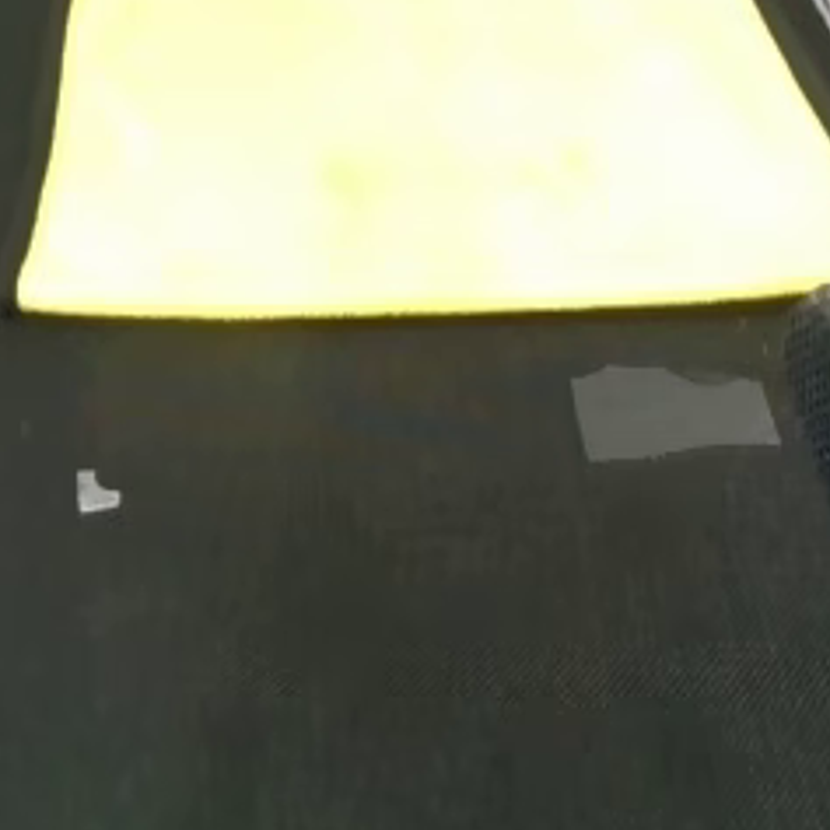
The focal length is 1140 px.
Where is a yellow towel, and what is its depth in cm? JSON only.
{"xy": [432, 99], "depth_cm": 42.7}
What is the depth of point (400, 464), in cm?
33.2
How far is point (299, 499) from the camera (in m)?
0.326
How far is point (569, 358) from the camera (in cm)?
35.5
